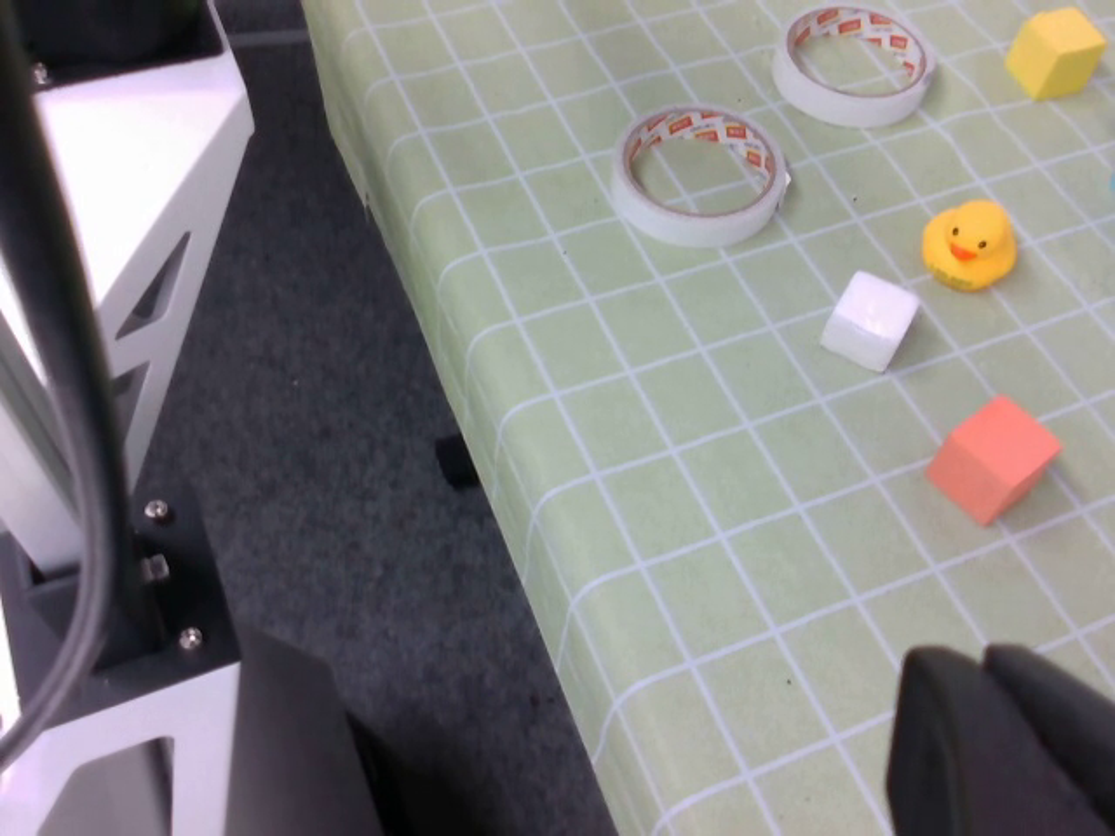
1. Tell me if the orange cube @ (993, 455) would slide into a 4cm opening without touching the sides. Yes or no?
no
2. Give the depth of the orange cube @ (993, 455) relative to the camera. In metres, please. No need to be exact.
Maybe 0.46m.
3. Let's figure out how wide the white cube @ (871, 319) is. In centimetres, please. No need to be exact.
3cm, roughly.
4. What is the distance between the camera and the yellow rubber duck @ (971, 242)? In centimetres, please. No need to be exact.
It's 53cm away.
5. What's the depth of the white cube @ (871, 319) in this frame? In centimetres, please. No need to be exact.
The depth is 51cm.
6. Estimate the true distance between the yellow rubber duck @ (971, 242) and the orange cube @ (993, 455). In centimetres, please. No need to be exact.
It comes to 13cm.
